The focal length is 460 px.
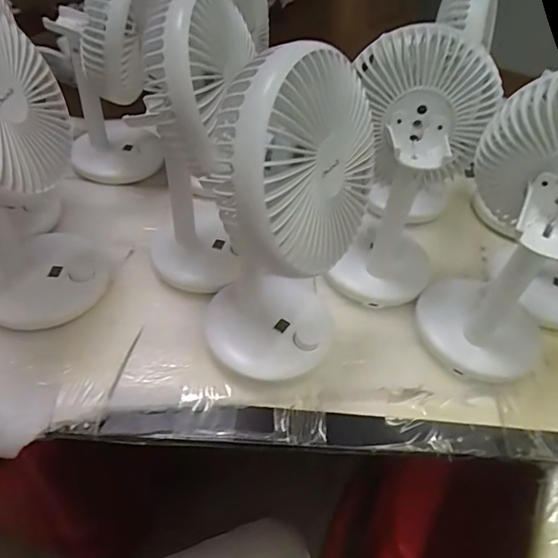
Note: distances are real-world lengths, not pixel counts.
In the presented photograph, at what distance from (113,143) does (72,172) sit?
69mm

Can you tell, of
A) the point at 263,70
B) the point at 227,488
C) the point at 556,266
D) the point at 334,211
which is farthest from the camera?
the point at 227,488

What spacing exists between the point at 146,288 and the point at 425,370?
10.39 inches

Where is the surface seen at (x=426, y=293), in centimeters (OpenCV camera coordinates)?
(14.0, 1.4, 43.7)

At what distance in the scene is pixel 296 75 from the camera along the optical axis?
227 mm

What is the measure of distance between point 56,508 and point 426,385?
1.717 feet

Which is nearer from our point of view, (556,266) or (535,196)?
(535,196)

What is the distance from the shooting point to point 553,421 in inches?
15.17

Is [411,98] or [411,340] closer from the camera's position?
[411,98]

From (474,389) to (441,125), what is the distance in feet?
0.720

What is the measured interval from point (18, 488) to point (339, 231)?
554mm

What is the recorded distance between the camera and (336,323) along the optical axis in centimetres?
41.5

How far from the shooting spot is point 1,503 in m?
0.578

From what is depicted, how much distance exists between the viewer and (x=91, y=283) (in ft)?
1.357

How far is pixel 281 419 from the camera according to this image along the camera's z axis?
0.364 meters

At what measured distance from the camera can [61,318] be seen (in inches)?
15.62

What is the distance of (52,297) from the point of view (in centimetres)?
40.2

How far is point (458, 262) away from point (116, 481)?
53.7 centimetres

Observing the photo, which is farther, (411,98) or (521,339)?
(521,339)

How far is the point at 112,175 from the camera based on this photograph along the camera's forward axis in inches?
21.17

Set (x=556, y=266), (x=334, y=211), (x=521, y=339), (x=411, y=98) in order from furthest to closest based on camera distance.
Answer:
(x=556, y=266) → (x=521, y=339) → (x=411, y=98) → (x=334, y=211)

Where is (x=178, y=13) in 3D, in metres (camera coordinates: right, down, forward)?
(-0.062, -0.163, 0.282)

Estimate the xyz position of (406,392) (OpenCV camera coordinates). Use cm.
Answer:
(10.6, 9.4, 38.2)
